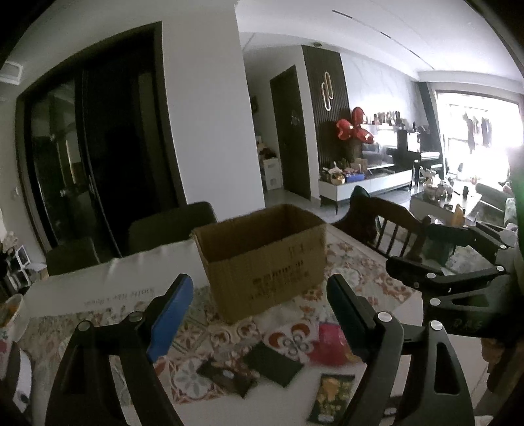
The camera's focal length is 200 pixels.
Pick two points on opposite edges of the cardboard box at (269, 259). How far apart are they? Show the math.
Physical size ≈ 20.1 cm
Edges: (253, 212), (283, 301)
Size in the image = √((283 - 253)² + (301 - 212)²) = 94 px
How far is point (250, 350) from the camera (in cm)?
28.4
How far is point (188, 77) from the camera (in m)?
1.065
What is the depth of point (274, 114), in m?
3.253
